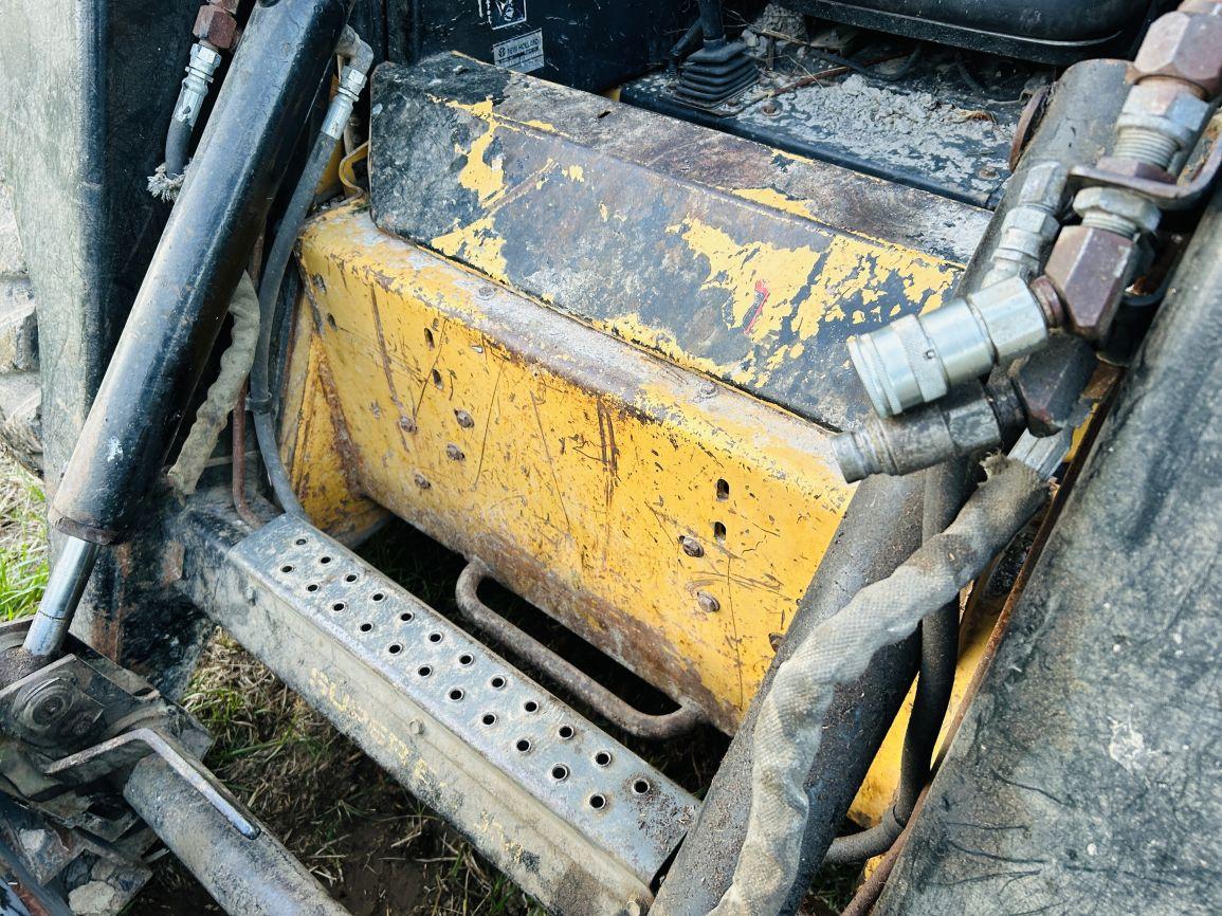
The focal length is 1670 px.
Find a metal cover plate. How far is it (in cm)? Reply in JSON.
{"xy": [478, 695], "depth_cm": 141.8}
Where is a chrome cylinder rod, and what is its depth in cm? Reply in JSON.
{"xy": [61, 598], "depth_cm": 145.2}
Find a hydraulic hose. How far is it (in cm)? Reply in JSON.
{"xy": [286, 251], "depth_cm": 156.5}
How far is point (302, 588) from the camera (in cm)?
152.1
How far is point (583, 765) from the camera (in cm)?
135.7
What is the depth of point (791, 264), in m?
1.349
